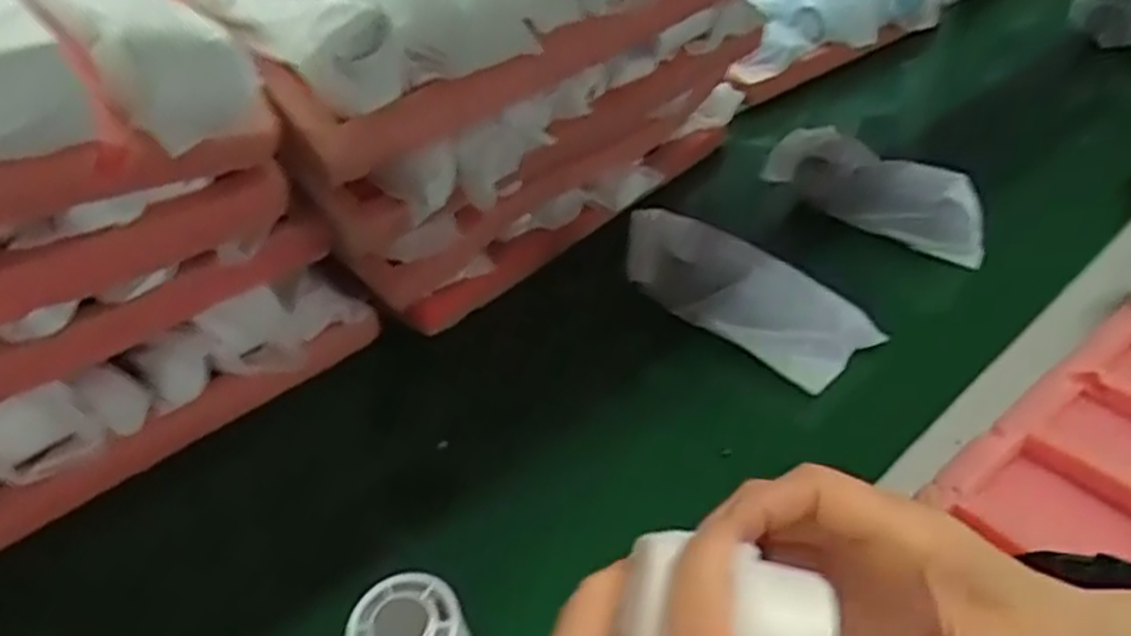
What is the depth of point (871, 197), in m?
0.752
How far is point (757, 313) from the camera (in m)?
0.615
